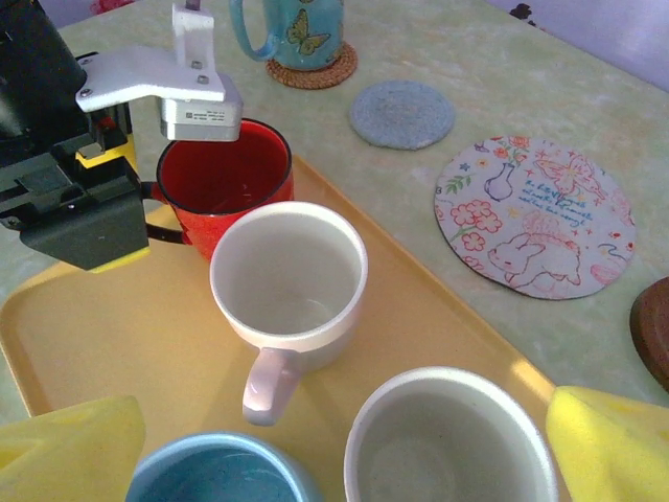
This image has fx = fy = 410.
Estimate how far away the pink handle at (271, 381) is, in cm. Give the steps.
True size ≈ 3.7 cm
Opposite edges: (251, 422), (287, 350)
Size in the image = √((287 − 251)² + (422 − 350)²) = 80 px
Distance from the camera = focal length × true size / size in the image = 410 × 3.7 / 80 = 19.0 cm
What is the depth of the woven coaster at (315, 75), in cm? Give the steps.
True size ≈ 10.0 cm
Opposite edges: (276, 79), (358, 59)
Size in the image = √((358 − 276)² + (79 − 59)²) = 84 px
Distance from the camera = focal length × true size / size in the image = 410 × 10.0 / 84 = 48.8 cm
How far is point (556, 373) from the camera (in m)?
0.28
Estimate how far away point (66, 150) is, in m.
0.18
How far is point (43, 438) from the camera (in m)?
0.07
